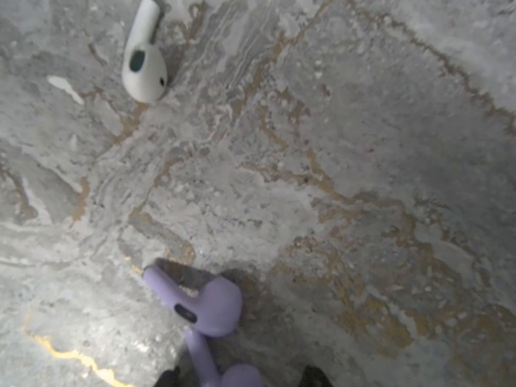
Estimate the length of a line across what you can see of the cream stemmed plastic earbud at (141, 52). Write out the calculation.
Actual span: about 3.0 cm
Edge pixels: (137, 11), (147, 102)
Apparent span = sqrt((147 - 137)^2 + (102 - 11)^2) = 92 px
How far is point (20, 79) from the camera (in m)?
0.10
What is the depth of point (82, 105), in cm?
10.1
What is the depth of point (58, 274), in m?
0.10
